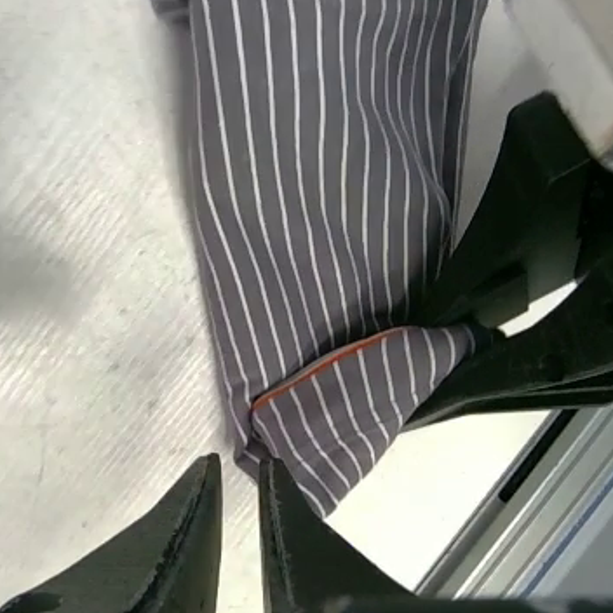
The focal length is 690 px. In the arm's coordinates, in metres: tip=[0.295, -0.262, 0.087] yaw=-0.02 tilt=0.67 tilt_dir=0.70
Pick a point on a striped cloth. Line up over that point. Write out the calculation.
Striped cloth: pixel (330, 80)
Going straight down, the gripper lands at: (129, 352)
Gap right in the picture: about 0.064 m
Gap up in the picture: about 0.073 m
Picture right, in the arm's axes = (cos(yaw), sin(yaw)) = (cos(-0.02), sin(-0.02)) = (1.000, -0.020)
Picture up, in the arm's axes = (-sin(yaw), cos(yaw)) = (0.020, 1.000)
Move = gap right * picture right + gap up * picture up = 0.064 * (1.000, -0.020) + 0.073 * (0.020, 1.000) = (0.065, 0.072) m
Target = tip + move = (0.295, -0.262) + (0.065, 0.072) = (0.360, -0.190) m
Length of the move = sqrt(0.065^2 + 0.072^2) = 0.097 m
Lined up already (within 0.02 m)? 0.097 >= 0.02, so no
